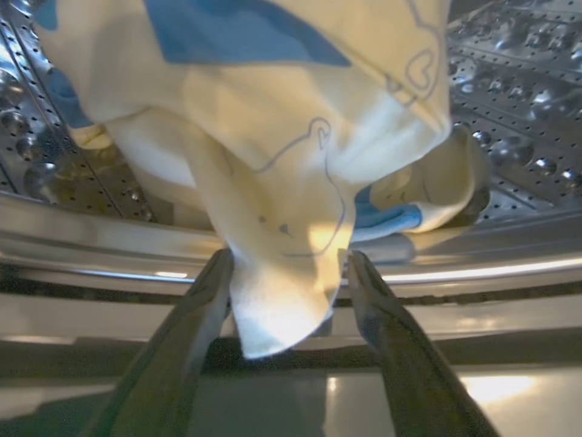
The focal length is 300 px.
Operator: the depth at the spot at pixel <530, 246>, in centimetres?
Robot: About 10.9 cm.
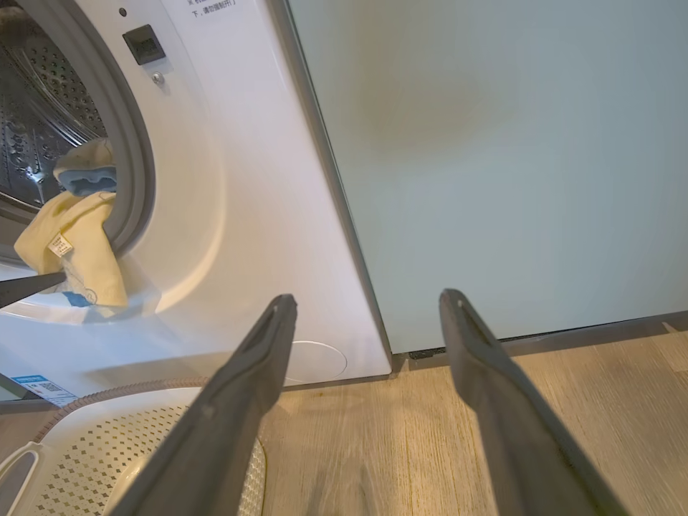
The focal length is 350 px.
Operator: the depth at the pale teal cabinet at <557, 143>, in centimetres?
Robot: About 25.8 cm.
